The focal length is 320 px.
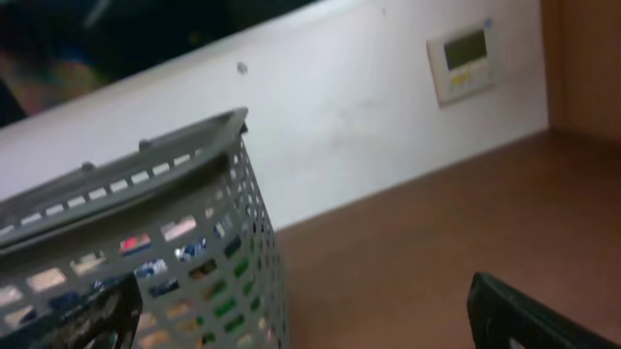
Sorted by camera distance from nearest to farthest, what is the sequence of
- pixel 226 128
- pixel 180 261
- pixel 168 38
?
pixel 180 261
pixel 226 128
pixel 168 38

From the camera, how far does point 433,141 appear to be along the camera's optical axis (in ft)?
2.152

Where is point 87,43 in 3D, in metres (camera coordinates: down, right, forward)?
(-0.231, -0.389, 0.551)

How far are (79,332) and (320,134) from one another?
57.6 cm

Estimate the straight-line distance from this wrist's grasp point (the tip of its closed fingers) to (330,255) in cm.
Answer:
45.7

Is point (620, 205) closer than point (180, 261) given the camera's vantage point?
No

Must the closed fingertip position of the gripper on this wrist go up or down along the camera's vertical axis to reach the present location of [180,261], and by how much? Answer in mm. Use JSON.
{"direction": "down", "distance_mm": 35}

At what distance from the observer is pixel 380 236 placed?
1.765 feet

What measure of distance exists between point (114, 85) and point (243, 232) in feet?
1.486

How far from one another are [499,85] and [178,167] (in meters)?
0.654

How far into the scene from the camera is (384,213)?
596 mm

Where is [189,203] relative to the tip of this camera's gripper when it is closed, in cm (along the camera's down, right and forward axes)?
(-1.2, -8.9, 14.2)

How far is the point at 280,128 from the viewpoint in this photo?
24.15 inches

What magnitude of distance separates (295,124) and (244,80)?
12.5 cm

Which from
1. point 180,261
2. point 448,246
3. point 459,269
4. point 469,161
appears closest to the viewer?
point 180,261

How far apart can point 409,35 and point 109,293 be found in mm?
626

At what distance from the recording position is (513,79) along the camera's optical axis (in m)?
0.629

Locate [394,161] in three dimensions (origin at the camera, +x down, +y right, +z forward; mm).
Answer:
(-25, 182, 662)

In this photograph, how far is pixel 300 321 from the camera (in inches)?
16.84

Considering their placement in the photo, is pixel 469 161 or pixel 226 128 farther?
pixel 469 161

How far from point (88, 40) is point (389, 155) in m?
0.601

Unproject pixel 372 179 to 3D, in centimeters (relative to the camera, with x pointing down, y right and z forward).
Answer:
(1.4, 13.7, 67.1)

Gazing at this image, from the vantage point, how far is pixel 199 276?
26.3 centimetres

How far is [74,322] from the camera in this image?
6.5 centimetres

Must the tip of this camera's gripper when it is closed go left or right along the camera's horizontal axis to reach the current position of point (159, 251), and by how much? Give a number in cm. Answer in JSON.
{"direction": "left", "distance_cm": 11.3}

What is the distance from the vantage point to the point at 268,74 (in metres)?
0.578

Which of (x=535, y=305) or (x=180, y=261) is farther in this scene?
(x=180, y=261)
